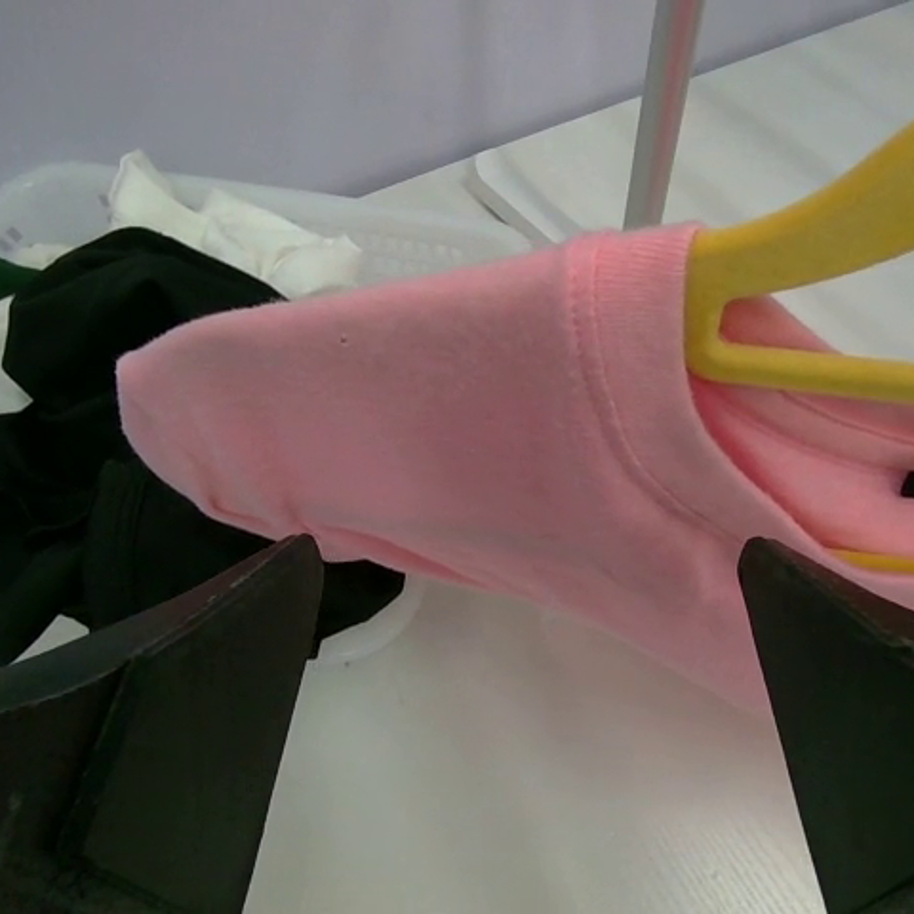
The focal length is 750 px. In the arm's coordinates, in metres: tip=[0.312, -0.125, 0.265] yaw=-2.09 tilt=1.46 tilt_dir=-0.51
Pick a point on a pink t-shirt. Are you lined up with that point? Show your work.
Pink t-shirt: pixel (497, 427)
Spot straight below the gripper: (558, 796)
Offset right in the picture ≈ -0.007 m
Offset up in the picture ≈ 0.022 m
Picture right, in the arm's axes = (cos(yaw), sin(yaw)) = (cos(-2.09), sin(-2.09)) = (-0.496, -0.868)
Picture up, in the arm's axes = (-sin(yaw), cos(yaw)) = (0.868, -0.496)
Move = offset right × picture right + offset up × picture up = -0.007 × (-0.496, -0.868) + 0.022 × (0.868, -0.496) = (0.023, -0.005) m
Target = tip + move = (0.312, -0.125) + (0.023, -0.005) = (0.335, -0.130) m
Length of the move = √(0.023² + (-0.005)²) = 0.024 m
Lined up (within 0.02 m)? 0.024 ≥ 0.02, so no
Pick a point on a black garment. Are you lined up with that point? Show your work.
Black garment: pixel (16, 484)
Spot straight below the gripper: (558, 796)
Offset right in the picture ≈ -0.230 m
Offset up in the picture ≈ 0.101 m
Picture right, in the arm's axes = (cos(yaw), sin(yaw)) = (cos(-2.09), sin(-2.09)) = (-0.496, -0.868)
Picture up, in the arm's axes = (-sin(yaw), cos(yaw)) = (0.868, -0.496)
Move = offset right × picture right + offset up × picture up = -0.230 × (-0.496, -0.868) + 0.101 × (0.868, -0.496) = (0.202, 0.150) m
Target = tip + move = (0.312, -0.125) + (0.202, 0.150) = (0.514, 0.025) m
Length of the move = √(0.202² + 0.150²) = 0.252 m
Lined up (within 0.02 m)? 0.252 ≥ 0.02, so no
